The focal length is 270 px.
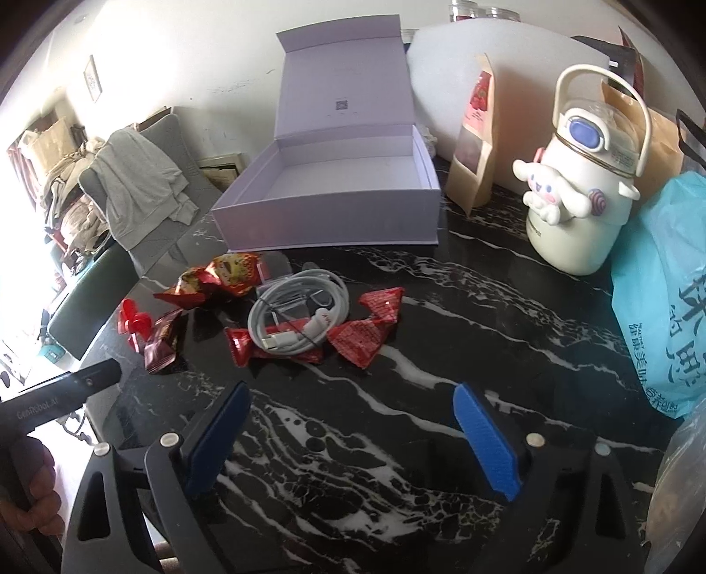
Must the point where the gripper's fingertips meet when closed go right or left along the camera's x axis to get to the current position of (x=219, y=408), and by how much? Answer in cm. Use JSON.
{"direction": "left", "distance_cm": 4.8}

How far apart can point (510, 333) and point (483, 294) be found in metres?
0.041

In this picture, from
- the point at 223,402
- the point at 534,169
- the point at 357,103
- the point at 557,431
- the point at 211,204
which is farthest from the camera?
the point at 211,204

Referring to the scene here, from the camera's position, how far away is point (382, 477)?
0.134 meters

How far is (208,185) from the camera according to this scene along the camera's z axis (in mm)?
854

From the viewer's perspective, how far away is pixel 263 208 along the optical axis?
23.2 centimetres

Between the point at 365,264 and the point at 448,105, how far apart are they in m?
0.281

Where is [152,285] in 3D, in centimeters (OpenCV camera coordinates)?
(-25.2, -2.5, 27.4)

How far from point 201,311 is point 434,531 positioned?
25.8 centimetres

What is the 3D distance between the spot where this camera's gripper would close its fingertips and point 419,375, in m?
0.062

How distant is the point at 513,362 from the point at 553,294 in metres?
0.088

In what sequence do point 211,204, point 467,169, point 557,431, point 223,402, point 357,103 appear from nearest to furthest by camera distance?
point 223,402
point 557,431
point 467,169
point 357,103
point 211,204

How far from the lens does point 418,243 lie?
0.814ft

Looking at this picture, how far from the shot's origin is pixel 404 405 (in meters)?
0.161

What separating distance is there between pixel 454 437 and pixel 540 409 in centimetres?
6.5

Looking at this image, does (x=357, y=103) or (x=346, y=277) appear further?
(x=357, y=103)

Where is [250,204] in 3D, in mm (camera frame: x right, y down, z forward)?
(-94, -94, 229)

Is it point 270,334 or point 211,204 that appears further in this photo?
point 211,204

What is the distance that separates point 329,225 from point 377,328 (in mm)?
114

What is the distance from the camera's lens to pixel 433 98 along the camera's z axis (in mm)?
303

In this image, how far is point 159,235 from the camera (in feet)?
2.389

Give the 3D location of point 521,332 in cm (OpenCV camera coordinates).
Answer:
(13.0, 2.0, 17.8)

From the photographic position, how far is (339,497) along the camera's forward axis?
0.424 feet

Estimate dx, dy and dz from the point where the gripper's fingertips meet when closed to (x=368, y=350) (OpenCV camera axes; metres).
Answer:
(0.010, -0.006, 0.052)

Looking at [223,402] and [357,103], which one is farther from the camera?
[357,103]

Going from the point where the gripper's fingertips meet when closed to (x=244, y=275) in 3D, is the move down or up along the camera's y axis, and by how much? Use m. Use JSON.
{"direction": "up", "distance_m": 0.062}

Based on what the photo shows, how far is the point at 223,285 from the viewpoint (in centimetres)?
20.5
